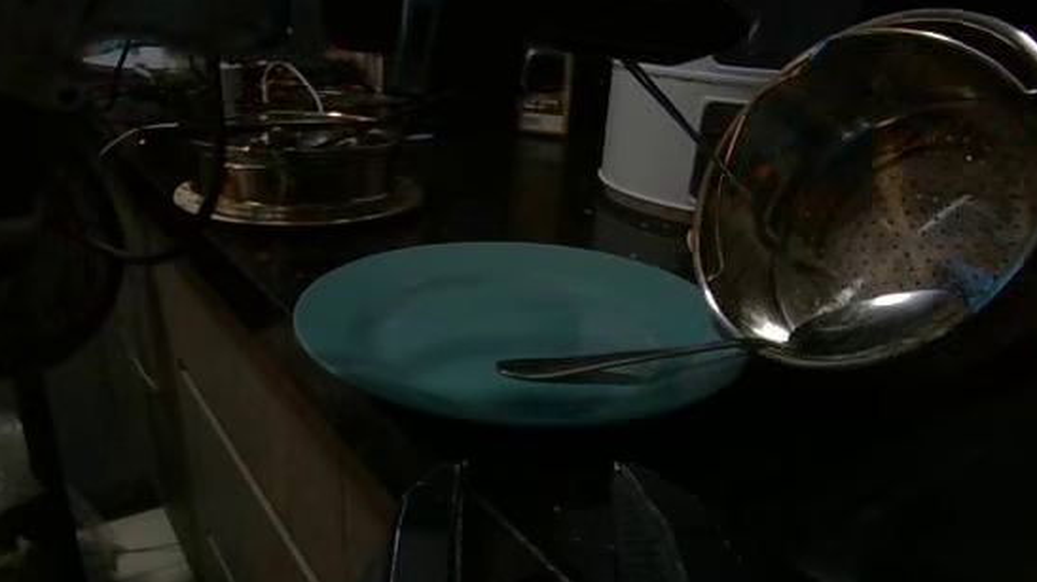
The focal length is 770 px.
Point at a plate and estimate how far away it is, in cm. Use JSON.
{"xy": [416, 323], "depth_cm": 39.9}
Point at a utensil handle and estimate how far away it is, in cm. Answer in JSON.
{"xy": [529, 368], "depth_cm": 34.1}
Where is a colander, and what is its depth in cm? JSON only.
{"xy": [901, 160], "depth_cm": 34.1}
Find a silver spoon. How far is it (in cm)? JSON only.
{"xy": [854, 327], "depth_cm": 32.8}
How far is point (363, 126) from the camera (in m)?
0.608
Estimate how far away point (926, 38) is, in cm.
31.5
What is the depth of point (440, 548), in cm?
8.6
